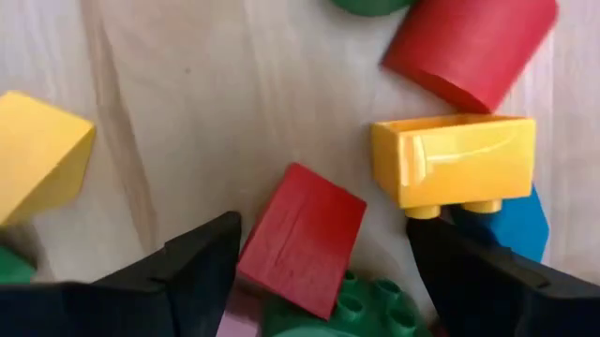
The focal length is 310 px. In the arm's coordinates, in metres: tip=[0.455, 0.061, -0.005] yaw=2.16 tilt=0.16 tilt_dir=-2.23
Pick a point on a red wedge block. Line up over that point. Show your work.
Red wedge block: pixel (302, 237)
Where the gripper would land: (330, 221)
Error right in the image: about -0.009 m
Error up in the image: about 0.003 m
Image right, in the arm's axes = (cos(yaw), sin(yaw)) = (cos(2.16), sin(2.16)) = (-0.556, 0.831)
Image up, in the arm's axes = (-sin(yaw), cos(yaw)) = (-0.831, -0.556)
Move = error right * image right + error up * image up = -0.009 * (-0.556, 0.831) + 0.003 * (-0.831, -0.556) = (0.003, -0.009) m
Goal = tip + move = (0.455, 0.061) + (0.003, -0.009) = (0.458, 0.052) m
Distance to move = sqrt(0.003^2 + (-0.009)^2) = 0.009 m
Lined up already (within 0.02 m)? 0.009 < 0.02, so yes
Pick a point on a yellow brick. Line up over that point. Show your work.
Yellow brick: pixel (454, 160)
Where the gripper would land: (330, 221)
Error right in the image: about 0.028 m
Error up in the image: about 0.028 m
Image right, in the arm's axes = (cos(yaw), sin(yaw)) = (cos(2.16), sin(2.16)) = (-0.556, 0.831)
Image up, in the arm's axes = (-sin(yaw), cos(yaw)) = (-0.831, -0.556)
Move = error right * image right + error up * image up = 0.028 * (-0.556, 0.831) + 0.028 * (-0.831, -0.556) = (-0.039, 0.008) m
Goal = tip + move = (0.455, 0.061) + (-0.039, 0.008) = (0.416, 0.069) m
Distance to move = sqrt((-0.039)^2 + 0.008^2) = 0.040 m
Lined up already (within 0.02 m)? 0.040 >= 0.02, so no
